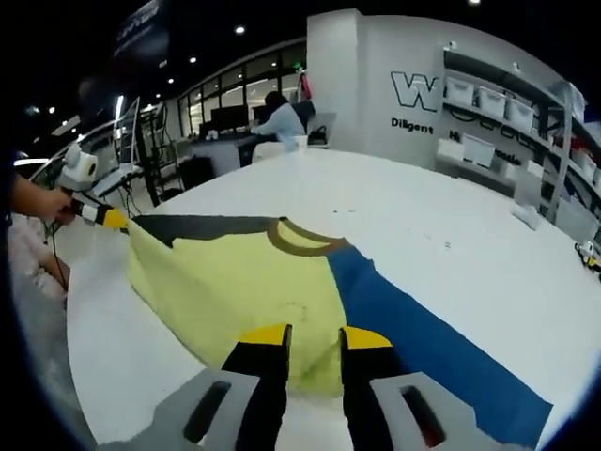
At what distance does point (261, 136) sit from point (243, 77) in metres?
2.765

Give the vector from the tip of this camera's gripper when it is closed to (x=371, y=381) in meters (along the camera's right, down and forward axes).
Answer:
(0.011, -0.001, -0.071)

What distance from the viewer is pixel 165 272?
237mm

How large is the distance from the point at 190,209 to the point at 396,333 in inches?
19.37

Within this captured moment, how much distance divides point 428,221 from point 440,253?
108mm

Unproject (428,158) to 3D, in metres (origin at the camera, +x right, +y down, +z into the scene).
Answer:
(1.400, -0.919, 1.957)

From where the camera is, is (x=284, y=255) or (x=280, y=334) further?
(x=284, y=255)

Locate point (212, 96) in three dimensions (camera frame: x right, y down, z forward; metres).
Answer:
(-2.563, -3.598, 3.743)

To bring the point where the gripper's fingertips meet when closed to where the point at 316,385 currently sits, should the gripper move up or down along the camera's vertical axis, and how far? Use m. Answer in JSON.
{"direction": "down", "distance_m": 0.073}

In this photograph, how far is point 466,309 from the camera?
18.5 centimetres

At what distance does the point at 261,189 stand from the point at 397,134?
87.80 inches

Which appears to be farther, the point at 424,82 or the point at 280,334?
the point at 424,82

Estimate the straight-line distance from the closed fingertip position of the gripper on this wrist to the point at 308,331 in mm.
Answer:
70

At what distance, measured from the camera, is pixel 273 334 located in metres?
0.090

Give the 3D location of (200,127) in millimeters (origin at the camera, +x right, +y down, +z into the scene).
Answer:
(-1547, -1502, 2154)

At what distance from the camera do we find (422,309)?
0.638ft

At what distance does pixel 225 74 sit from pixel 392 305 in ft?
17.604

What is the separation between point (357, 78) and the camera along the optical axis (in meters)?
1.719

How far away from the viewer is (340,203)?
42.4 cm

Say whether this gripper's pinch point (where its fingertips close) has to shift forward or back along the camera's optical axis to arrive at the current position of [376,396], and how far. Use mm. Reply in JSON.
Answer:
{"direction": "back", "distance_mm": 81}

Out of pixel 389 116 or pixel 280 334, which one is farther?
pixel 389 116

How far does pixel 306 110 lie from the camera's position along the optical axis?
208.2 cm

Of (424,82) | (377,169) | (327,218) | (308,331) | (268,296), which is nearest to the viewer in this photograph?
(308,331)

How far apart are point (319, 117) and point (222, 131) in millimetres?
1359

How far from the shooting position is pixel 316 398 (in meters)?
0.124

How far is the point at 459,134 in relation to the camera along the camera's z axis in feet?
5.210

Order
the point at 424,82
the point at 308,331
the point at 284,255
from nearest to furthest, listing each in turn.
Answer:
the point at 308,331, the point at 284,255, the point at 424,82
